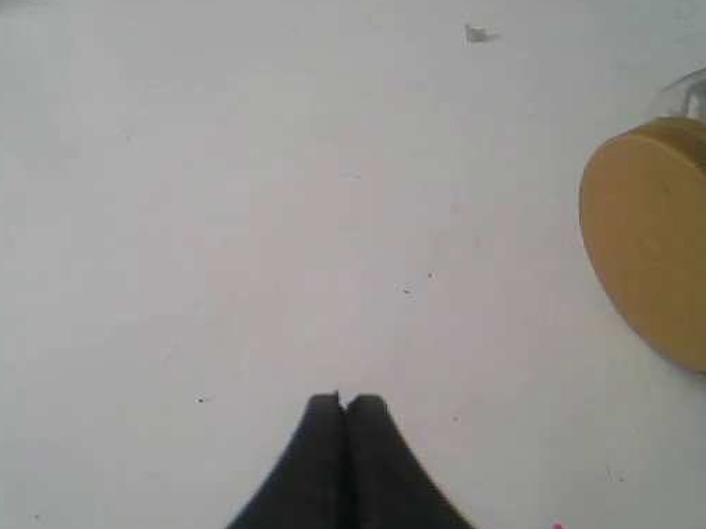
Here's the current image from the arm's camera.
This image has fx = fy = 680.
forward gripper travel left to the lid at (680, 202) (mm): 117
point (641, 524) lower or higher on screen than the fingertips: lower
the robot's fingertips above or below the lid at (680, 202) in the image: below
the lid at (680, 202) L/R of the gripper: right
